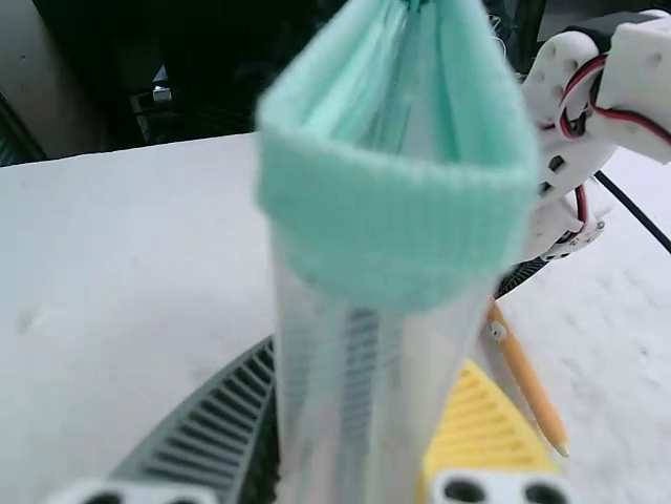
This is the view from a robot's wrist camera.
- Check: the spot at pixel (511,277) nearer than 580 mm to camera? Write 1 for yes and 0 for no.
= 1
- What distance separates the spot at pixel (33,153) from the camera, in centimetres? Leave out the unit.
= 94.8
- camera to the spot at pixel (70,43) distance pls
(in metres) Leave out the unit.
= 1.266
